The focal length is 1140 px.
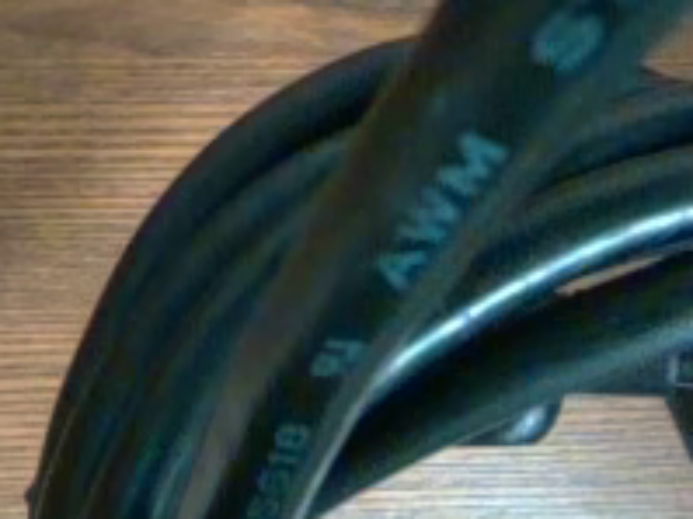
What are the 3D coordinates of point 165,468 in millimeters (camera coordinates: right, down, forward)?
(-13, 15, 80)

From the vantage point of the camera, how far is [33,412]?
0.714ft

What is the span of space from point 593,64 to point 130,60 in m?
0.175

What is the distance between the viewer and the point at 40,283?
0.216 m

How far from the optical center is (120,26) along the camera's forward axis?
0.217 metres

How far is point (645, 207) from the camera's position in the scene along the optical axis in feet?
0.290

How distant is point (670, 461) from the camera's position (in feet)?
0.850

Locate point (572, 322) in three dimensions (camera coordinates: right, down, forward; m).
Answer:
(0.016, 0.004, 0.086)

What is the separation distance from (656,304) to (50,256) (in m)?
0.152

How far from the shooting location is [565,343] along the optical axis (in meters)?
0.086

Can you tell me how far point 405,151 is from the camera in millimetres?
59

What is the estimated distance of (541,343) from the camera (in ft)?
0.281

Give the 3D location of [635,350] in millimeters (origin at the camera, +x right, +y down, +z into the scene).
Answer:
(20, 6, 87)

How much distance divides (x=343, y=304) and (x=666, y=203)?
3.6 centimetres

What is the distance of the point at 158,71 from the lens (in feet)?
0.720
